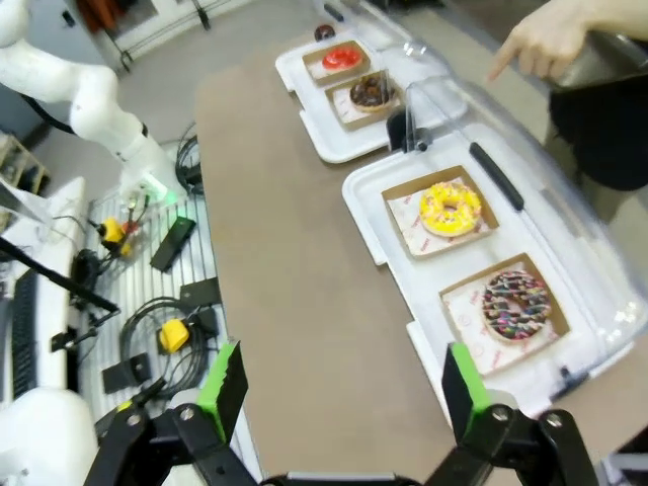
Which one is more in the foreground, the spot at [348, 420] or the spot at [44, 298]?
The spot at [348, 420]

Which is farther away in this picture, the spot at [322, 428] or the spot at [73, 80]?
The spot at [73, 80]

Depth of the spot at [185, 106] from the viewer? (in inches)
97.8in

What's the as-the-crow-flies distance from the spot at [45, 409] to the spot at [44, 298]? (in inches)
28.9in

